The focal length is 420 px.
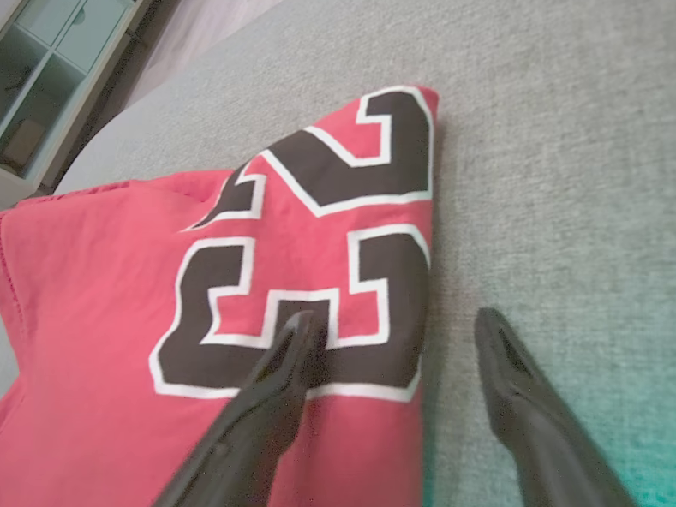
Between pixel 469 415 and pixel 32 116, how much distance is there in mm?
2255

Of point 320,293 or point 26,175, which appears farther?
point 26,175

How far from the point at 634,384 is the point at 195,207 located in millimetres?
141

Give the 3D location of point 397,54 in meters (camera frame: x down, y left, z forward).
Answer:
(-0.074, -0.023, 0.162)

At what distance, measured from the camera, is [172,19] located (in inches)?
87.22

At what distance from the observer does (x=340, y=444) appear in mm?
87

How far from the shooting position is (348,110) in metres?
0.126

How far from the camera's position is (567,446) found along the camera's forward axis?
6.1 cm

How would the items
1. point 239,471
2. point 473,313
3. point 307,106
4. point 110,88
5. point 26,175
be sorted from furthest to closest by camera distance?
point 110,88 → point 26,175 → point 307,106 → point 473,313 → point 239,471

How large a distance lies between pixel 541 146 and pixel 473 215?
0.024 metres

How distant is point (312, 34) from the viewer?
0.226 metres

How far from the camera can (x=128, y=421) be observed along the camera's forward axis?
116 mm

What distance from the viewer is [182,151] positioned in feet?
0.867

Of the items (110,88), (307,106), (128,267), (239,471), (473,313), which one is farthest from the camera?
(110,88)

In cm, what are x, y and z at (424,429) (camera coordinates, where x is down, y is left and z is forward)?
(4.1, -2.0, 9.3)

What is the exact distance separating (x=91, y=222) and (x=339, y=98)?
108mm

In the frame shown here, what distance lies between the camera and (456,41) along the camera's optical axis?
14.3cm

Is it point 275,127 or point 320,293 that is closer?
point 320,293

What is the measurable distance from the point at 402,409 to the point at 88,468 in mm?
96

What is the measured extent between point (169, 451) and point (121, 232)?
0.089 meters

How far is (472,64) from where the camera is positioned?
0.133 meters

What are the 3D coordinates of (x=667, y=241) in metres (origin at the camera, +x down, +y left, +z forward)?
(-0.003, -0.065, 0.076)
